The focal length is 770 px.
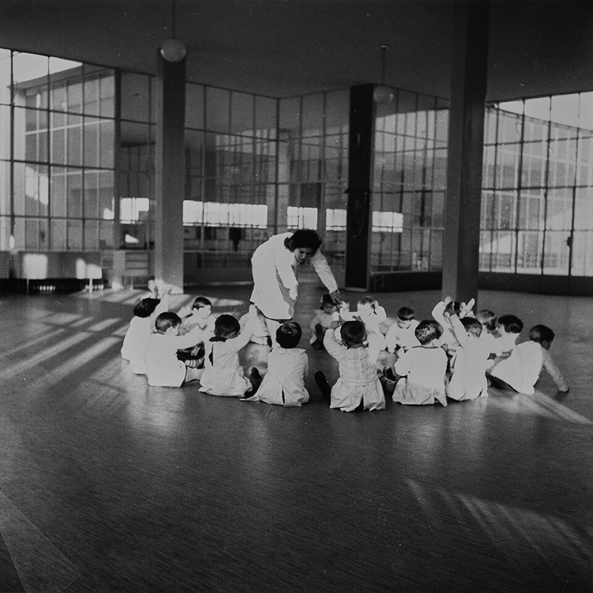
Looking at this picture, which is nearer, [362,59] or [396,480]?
[396,480]

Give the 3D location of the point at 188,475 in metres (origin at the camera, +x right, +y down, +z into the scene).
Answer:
(-0.66, 1.10, 4.72)

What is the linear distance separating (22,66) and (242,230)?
26.3 feet

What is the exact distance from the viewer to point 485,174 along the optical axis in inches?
1009

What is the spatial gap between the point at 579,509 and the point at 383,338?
490cm

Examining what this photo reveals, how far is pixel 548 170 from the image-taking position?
24031 millimetres

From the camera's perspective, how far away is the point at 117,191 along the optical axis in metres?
20.9

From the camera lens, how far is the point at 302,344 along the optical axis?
1070 cm

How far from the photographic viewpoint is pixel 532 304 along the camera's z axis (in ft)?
62.4

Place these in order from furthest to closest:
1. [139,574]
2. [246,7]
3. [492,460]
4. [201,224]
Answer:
[201,224]
[246,7]
[492,460]
[139,574]

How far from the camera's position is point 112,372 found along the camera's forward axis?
8.23 metres

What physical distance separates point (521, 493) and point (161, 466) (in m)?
2.21

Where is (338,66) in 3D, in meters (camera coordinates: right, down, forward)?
(1.04, -5.66, 18.97)

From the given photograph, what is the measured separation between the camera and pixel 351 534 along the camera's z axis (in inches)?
151

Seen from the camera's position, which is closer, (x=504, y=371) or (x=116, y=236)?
(x=504, y=371)

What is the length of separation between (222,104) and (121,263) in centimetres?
652

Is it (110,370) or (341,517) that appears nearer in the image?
(341,517)

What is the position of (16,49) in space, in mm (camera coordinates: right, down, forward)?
(-6775, -5997, 18688)

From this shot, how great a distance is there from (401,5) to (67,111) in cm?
1060

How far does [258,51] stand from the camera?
57.6ft

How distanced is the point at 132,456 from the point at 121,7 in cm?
1118

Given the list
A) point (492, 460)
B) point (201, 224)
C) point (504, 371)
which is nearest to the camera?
point (492, 460)

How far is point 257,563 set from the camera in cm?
347
